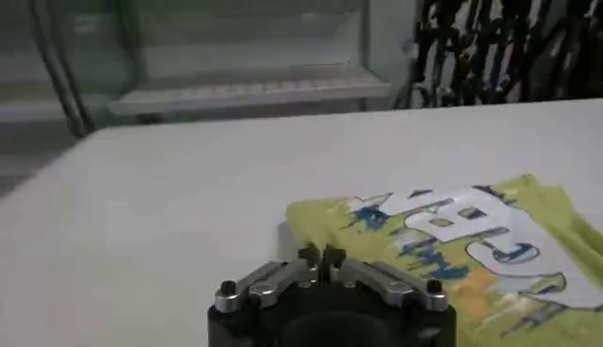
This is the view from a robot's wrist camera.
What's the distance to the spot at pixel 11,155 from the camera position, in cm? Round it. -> 96 cm.
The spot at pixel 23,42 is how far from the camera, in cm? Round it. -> 91 cm.
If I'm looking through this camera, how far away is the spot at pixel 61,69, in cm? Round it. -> 79 cm.
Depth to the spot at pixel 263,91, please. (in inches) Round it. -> 39 in.
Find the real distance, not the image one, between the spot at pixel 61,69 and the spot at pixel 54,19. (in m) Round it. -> 0.12 m.
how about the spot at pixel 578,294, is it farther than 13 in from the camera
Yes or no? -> No.
